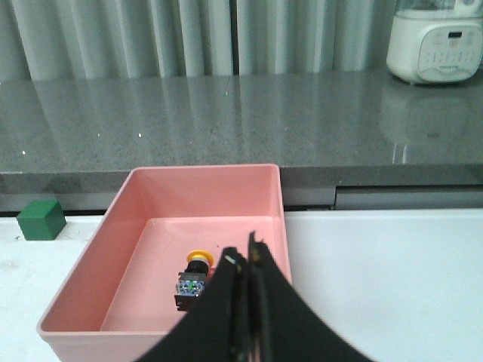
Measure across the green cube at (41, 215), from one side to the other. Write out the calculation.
Actual size ≈ 6.4 cm
Edges: (41, 200), (41, 239)
Size in the image = 239 − 200 = 39 px
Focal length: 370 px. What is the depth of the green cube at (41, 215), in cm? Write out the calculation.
Distance from the camera = focal length × actual size / size in the image = 370 × 6.4 / 39 = 60.7 cm
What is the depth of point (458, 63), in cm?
88.3
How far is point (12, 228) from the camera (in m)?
0.653
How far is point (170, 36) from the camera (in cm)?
115.0
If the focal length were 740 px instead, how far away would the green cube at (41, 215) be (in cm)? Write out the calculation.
Distance from the camera = focal length × actual size / size in the image = 740 × 6.4 / 39 = 121.4 cm
